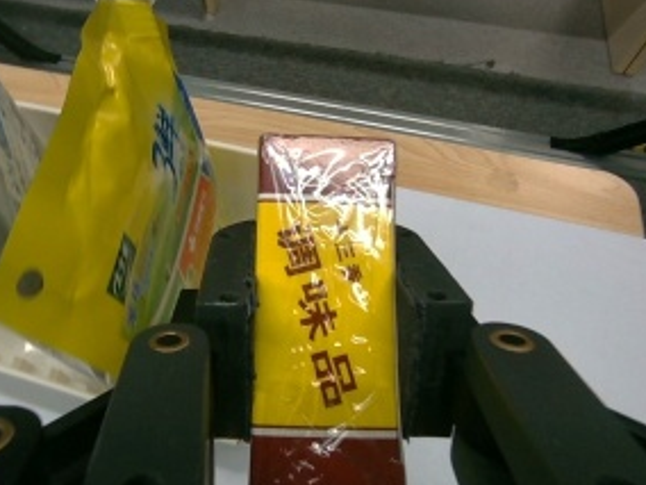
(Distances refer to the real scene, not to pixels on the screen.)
Measured point to point, point (581, 53) and point (258, 126) are 4.3 ft apart.
When point (258, 126) and point (535, 19) are compared by camera distance, the farther is point (535, 19).
The real-world distance between point (474, 169) and point (137, 410) is approximately 1.3 ft.
Taking depth into account, point (260, 85) and point (535, 19) are 2.8 ft apart.
Measured from the camera, point (569, 51) is 4.7 ft away.
Weighing point (137, 410) against point (581, 53) for camera distance, the nearer is point (137, 410).
